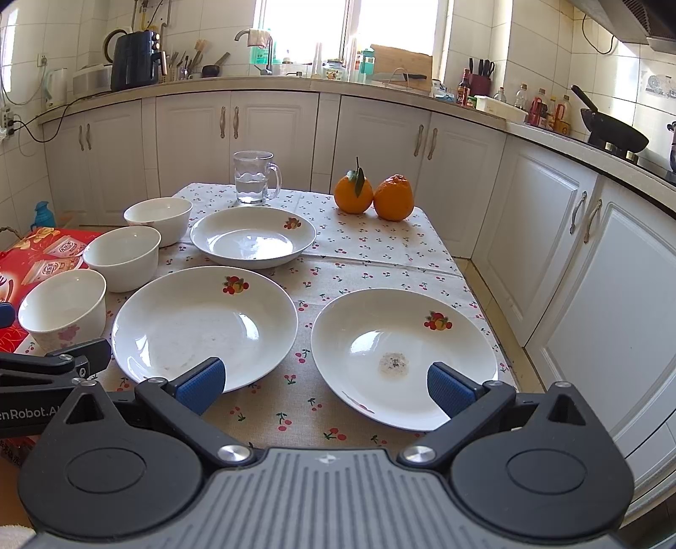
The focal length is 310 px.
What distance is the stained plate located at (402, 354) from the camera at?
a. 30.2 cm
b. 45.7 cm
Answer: a
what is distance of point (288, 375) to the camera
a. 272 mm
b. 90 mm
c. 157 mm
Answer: a
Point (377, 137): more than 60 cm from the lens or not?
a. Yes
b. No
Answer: a
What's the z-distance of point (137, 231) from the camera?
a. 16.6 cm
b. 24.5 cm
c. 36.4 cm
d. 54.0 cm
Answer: c
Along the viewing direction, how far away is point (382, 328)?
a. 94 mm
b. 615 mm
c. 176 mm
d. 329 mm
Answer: d
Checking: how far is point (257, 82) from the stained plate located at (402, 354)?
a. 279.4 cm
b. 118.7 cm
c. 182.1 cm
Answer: b
